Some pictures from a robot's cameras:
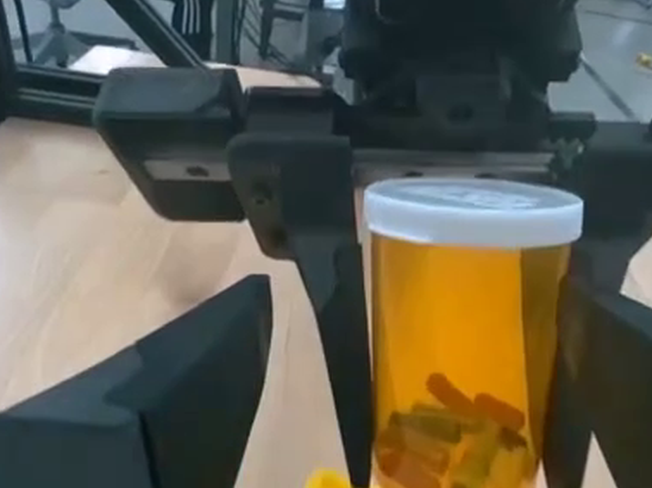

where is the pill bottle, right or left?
Right
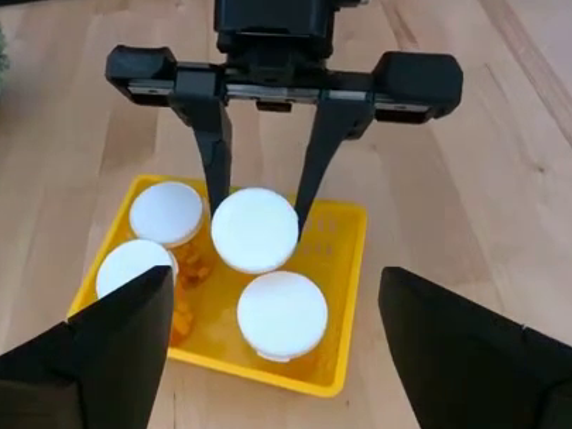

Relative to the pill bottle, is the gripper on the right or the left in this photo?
Right
